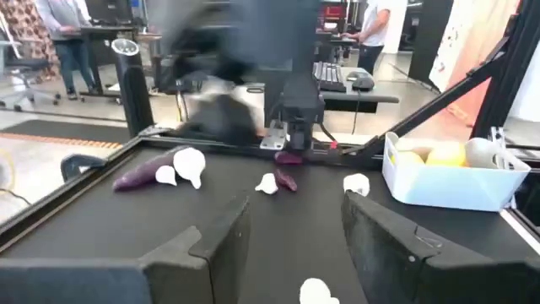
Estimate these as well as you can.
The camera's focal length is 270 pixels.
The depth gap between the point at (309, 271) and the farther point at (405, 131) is 21.5cm.
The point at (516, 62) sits 46.1cm from the camera.
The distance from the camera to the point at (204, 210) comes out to 43.0cm.
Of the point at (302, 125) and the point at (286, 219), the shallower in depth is the point at (286, 219).
